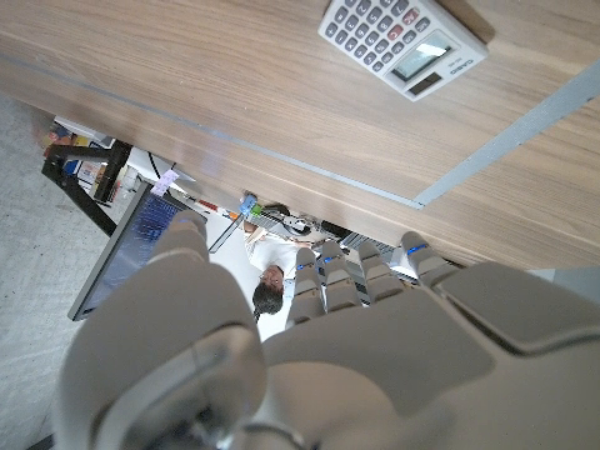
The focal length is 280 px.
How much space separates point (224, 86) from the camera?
30.0cm

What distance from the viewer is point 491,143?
0.237 metres

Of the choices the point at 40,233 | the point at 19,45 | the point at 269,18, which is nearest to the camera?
the point at 269,18

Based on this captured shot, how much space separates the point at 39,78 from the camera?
0.501 meters

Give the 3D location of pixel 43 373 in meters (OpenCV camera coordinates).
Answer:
(-1.408, 0.746, 1.378)

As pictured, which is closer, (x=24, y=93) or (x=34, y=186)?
(x=24, y=93)

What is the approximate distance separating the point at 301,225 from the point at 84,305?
654mm

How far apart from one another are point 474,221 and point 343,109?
0.784 feet

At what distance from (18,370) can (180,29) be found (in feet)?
5.917

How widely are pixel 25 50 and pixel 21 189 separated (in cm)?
91.5

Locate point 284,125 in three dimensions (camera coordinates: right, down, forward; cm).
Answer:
(-2.0, -10.6, 32.9)

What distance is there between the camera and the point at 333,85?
0.786ft

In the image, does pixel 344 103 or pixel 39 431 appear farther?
pixel 39 431

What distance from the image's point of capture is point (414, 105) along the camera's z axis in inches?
9.02

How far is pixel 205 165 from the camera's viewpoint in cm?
62.5

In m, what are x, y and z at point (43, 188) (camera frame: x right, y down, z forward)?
(-1.088, -0.143, 1.097)

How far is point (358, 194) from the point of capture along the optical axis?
0.442 meters

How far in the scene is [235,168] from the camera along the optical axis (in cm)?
55.4

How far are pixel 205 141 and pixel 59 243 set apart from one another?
4.178ft

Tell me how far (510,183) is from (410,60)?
6.48 inches

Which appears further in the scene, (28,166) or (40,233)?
(40,233)

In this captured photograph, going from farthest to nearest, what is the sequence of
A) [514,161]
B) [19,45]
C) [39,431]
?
[39,431]
[19,45]
[514,161]

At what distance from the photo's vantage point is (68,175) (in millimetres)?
843
